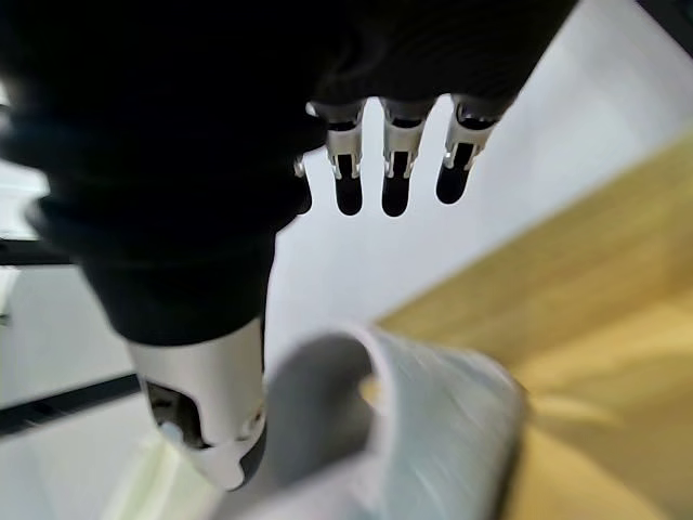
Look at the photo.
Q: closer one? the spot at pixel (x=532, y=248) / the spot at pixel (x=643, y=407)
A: spot at pixel (x=643, y=407)
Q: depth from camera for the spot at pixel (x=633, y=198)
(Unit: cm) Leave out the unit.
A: 19.6
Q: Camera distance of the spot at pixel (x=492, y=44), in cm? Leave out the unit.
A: 6.3
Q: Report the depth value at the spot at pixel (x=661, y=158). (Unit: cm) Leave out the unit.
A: 19.0
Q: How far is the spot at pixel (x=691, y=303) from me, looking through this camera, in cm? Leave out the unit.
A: 18.1
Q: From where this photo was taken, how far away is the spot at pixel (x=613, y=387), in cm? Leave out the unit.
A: 18.8
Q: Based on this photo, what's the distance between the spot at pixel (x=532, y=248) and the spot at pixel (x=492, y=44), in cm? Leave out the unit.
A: 19.2
